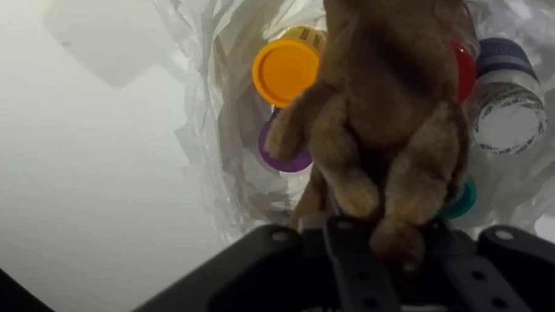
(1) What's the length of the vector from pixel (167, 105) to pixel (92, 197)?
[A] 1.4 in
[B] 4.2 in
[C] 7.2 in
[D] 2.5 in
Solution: C
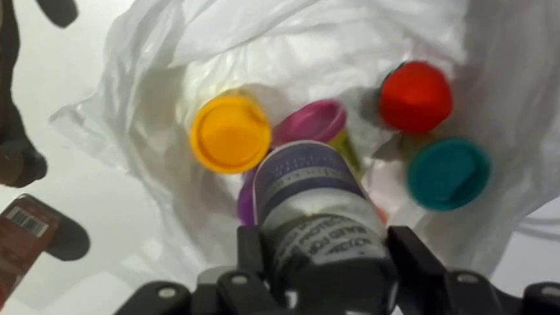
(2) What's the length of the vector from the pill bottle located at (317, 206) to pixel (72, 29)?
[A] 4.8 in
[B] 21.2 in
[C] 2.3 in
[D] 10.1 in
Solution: D
